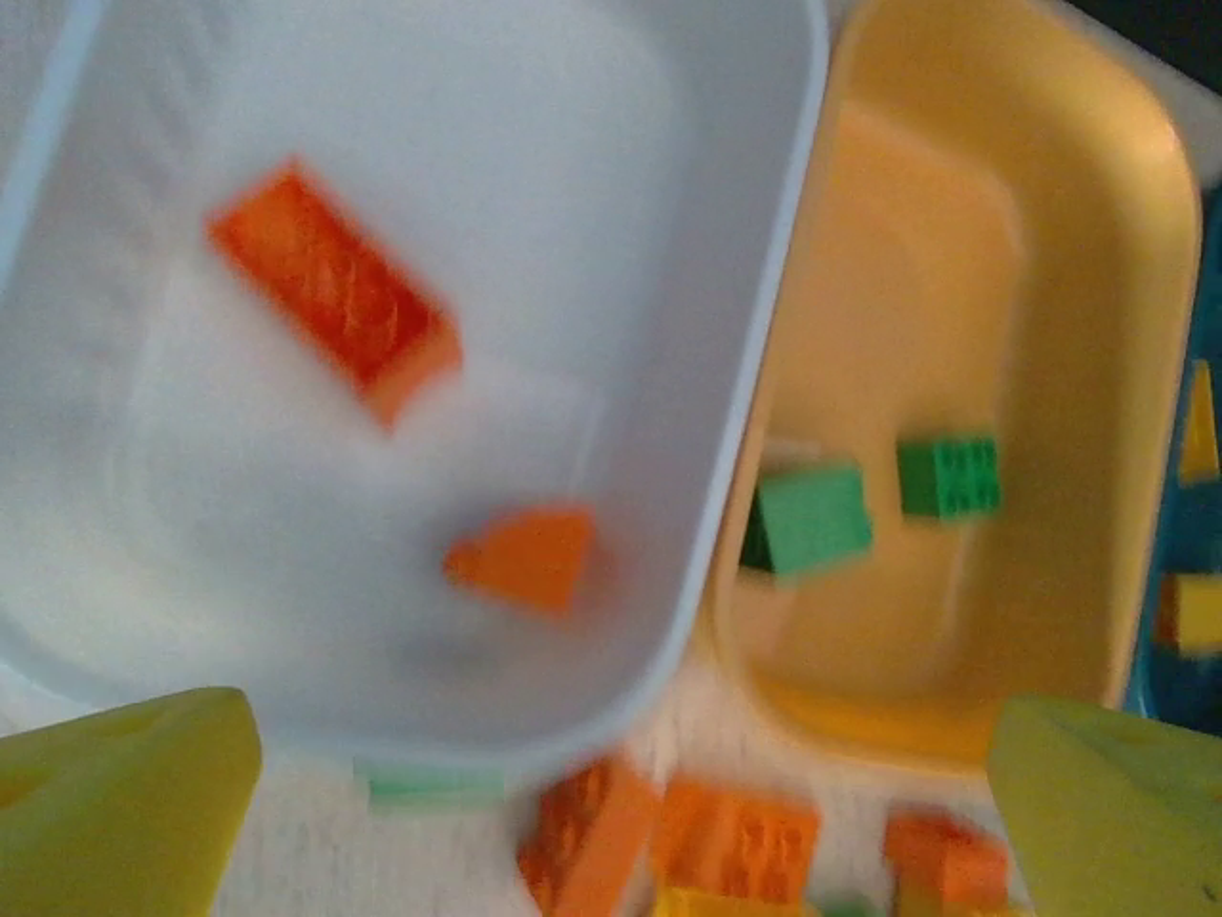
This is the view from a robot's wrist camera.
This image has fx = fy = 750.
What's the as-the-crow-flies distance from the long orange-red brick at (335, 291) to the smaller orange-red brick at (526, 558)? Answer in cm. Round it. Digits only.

9

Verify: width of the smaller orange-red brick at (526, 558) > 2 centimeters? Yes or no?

Yes

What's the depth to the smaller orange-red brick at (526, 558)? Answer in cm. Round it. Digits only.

20

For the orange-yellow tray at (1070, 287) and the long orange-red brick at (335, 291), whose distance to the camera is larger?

orange-yellow tray

